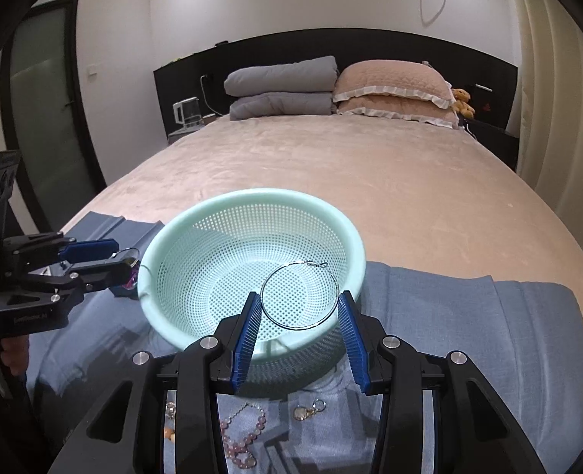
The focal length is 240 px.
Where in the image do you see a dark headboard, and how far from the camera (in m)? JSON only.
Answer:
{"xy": [373, 50], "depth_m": 1.065}

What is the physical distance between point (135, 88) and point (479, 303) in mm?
2395

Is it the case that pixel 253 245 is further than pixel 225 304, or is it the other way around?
pixel 253 245

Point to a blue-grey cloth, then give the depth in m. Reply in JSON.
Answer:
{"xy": [469, 314], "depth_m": 0.188}

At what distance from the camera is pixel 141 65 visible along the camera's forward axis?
134.5 cm

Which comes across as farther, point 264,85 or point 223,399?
point 264,85

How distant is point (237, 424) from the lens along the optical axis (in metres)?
0.15

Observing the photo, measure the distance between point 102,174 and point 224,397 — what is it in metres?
1.94

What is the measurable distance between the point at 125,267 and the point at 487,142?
5.186 feet

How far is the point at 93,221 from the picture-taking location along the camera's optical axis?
444 mm

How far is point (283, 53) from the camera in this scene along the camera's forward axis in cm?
123.4

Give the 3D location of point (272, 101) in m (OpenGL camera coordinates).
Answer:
(-0.105, 0.716, -1.104)

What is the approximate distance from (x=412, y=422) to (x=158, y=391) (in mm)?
76

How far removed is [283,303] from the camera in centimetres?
24.2

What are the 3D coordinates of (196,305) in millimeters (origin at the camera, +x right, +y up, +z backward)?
(-104, -74, -237)

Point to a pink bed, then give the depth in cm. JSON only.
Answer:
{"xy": [335, 169], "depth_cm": 49.5}

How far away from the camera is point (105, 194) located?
1.956 feet

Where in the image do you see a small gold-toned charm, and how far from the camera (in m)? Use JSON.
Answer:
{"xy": [306, 411], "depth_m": 0.154}

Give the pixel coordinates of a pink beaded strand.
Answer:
(243,433)

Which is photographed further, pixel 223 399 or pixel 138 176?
pixel 138 176

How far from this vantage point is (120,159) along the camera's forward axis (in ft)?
4.84

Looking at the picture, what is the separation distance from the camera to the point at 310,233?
0.875 feet
